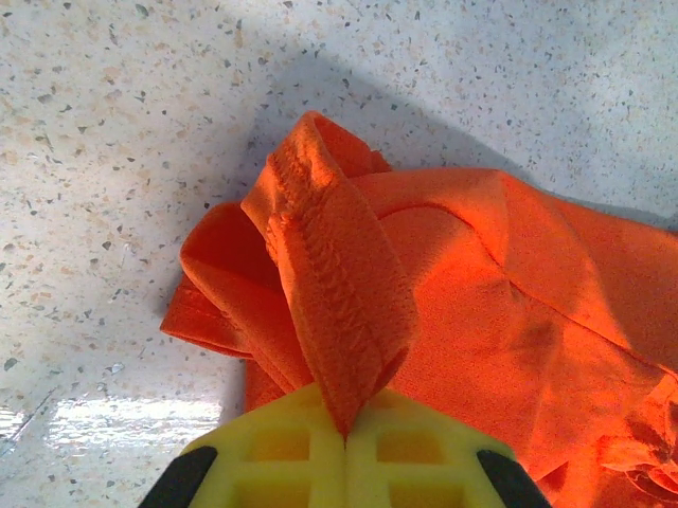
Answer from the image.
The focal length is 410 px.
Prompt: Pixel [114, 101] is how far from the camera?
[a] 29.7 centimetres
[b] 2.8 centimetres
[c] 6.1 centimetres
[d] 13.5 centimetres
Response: [d] 13.5 centimetres

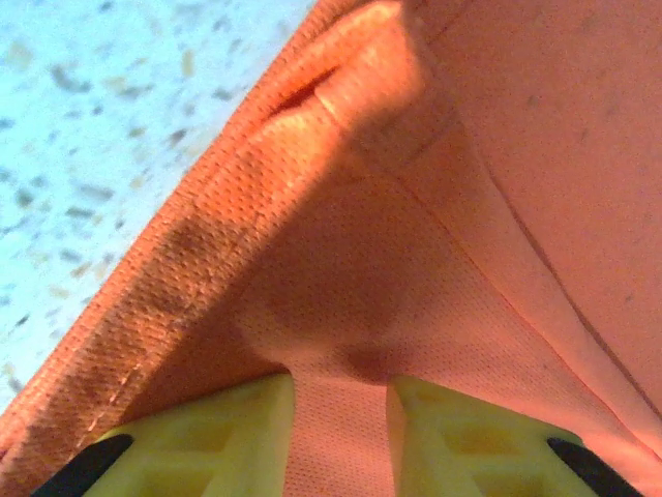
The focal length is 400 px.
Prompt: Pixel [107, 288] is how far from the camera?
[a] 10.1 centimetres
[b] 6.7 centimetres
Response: [b] 6.7 centimetres

